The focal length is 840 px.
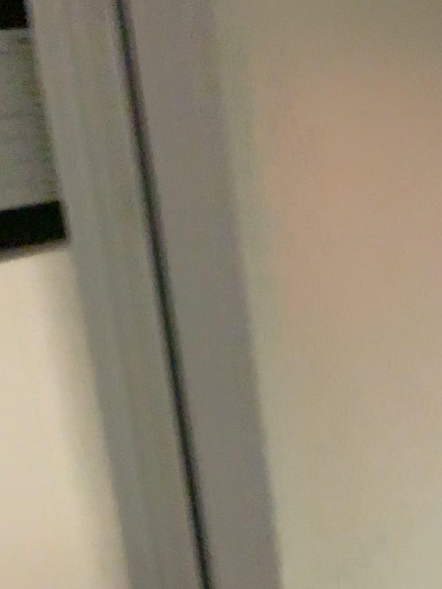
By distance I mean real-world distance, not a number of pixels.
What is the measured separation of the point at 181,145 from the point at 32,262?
0.58ft

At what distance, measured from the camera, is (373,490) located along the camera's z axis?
0.94 metres

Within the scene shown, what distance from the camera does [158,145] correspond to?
54 cm

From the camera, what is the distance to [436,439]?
0.99 m

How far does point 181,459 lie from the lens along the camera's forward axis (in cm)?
59

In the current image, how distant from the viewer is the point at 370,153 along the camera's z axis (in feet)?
2.87

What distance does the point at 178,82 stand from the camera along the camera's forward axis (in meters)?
0.54

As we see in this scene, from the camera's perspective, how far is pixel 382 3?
873mm

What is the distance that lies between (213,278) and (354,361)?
0.37 metres

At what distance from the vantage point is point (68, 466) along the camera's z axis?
26.6 inches

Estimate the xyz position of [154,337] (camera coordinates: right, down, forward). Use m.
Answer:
(-0.05, 0.03, 0.57)

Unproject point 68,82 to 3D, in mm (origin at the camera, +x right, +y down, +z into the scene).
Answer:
(-100, -138, 555)

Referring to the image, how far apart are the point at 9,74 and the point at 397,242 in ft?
1.52

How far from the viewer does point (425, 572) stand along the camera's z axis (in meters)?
1.00

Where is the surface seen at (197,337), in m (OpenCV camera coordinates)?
(-0.02, 0.03, 0.56)
